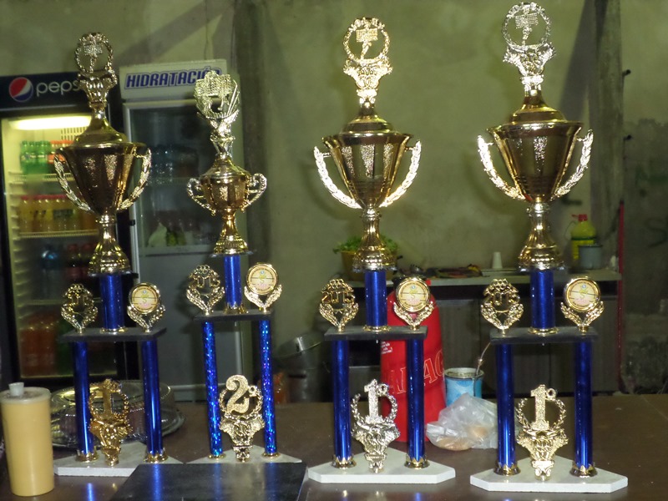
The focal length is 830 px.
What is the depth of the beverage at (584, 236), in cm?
438.5
